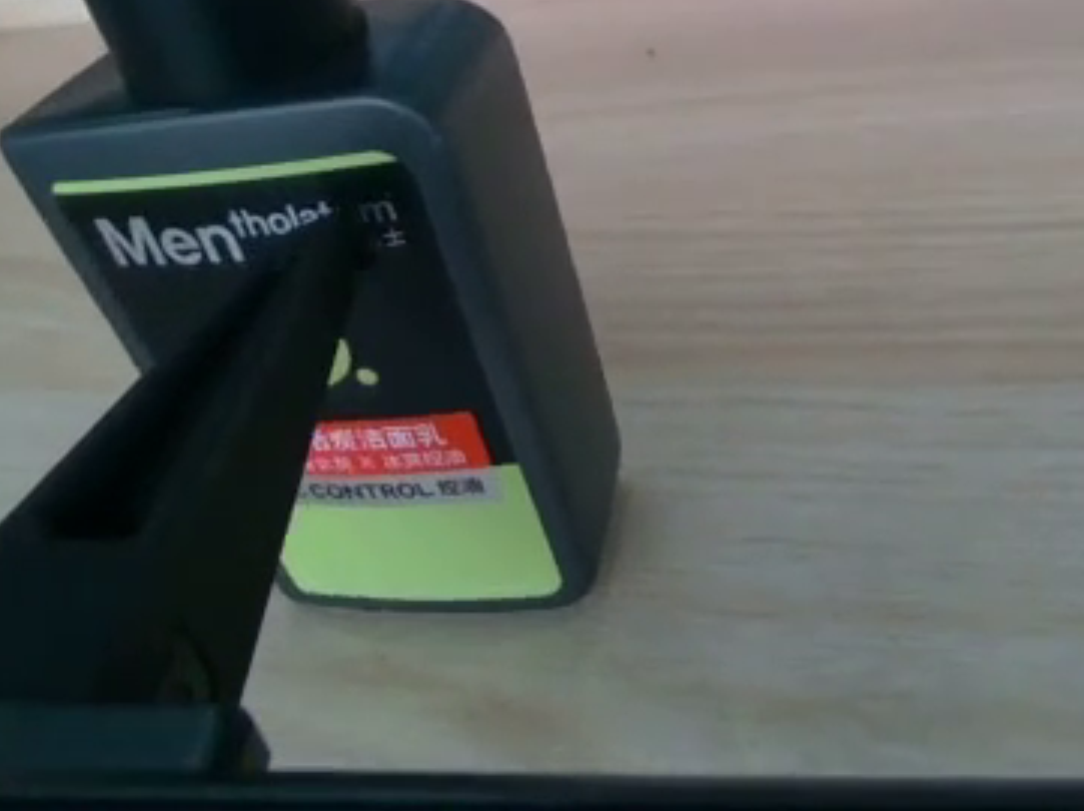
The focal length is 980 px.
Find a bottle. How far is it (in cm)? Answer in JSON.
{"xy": [286, 103], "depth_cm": 12.0}
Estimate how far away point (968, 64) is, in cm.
30.9
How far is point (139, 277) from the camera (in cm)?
13.8
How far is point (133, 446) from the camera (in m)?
0.085
